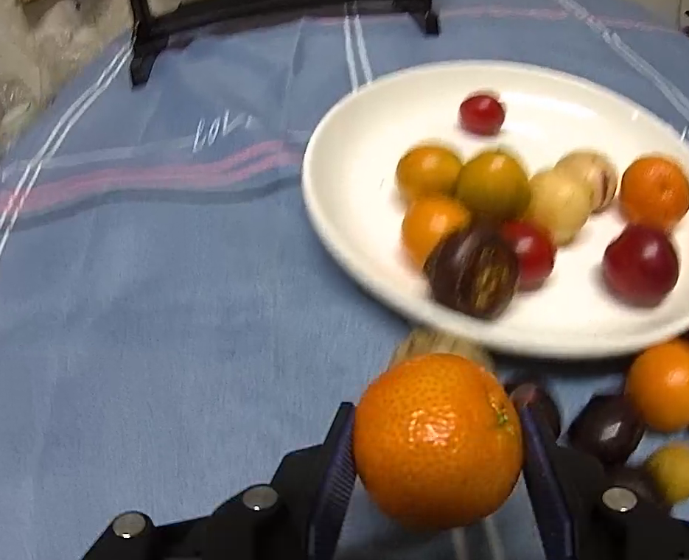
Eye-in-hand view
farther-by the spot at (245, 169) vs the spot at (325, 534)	220 mm.
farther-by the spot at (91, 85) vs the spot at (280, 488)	356 mm.
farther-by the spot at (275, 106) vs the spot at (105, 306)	113 mm.
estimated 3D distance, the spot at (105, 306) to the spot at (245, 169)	127 mm.
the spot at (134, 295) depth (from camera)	236 mm.
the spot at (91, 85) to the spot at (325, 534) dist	544 mm.
